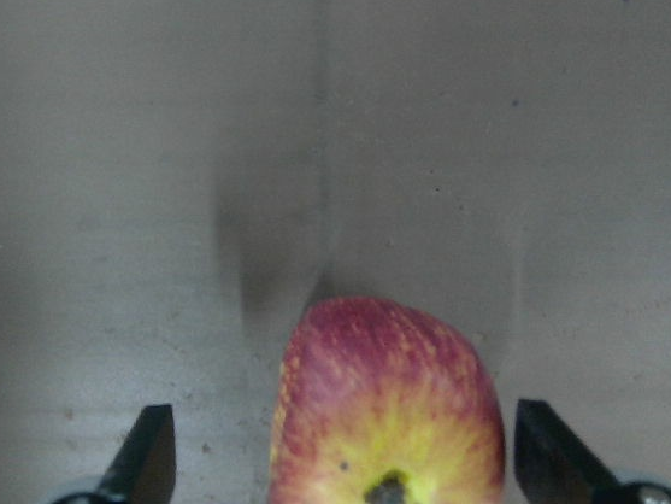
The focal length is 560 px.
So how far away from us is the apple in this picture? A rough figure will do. Approximately 12cm.
